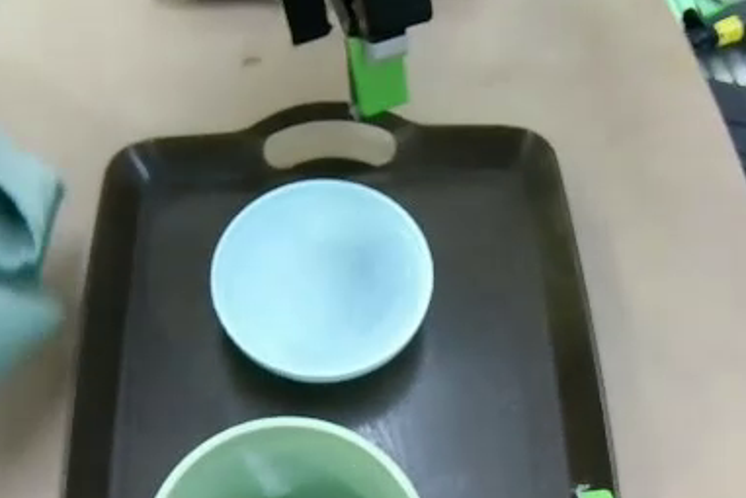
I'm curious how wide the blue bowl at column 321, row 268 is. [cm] 11.3
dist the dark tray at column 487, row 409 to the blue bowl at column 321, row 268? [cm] 11.9
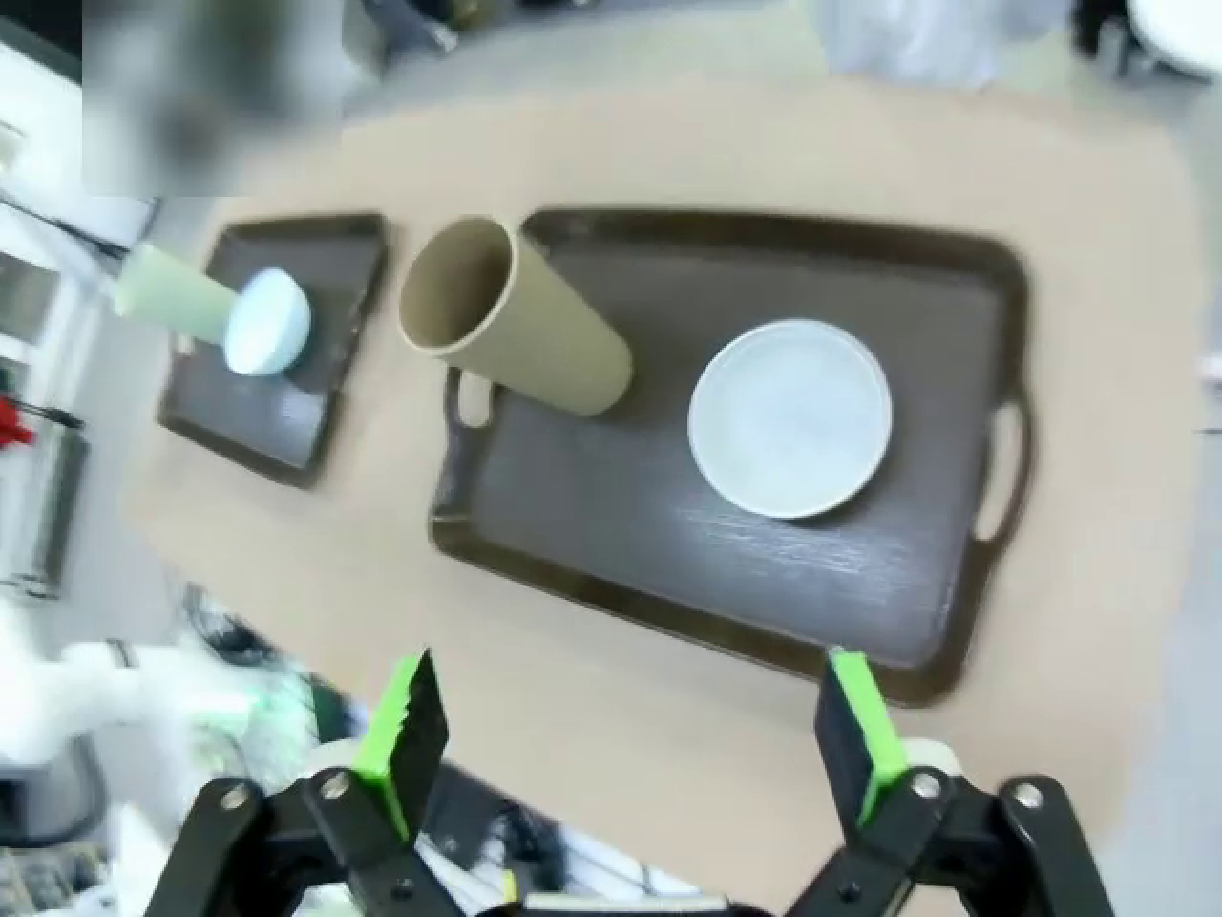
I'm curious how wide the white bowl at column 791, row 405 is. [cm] 12.7
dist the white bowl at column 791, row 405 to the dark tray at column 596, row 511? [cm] 16.9
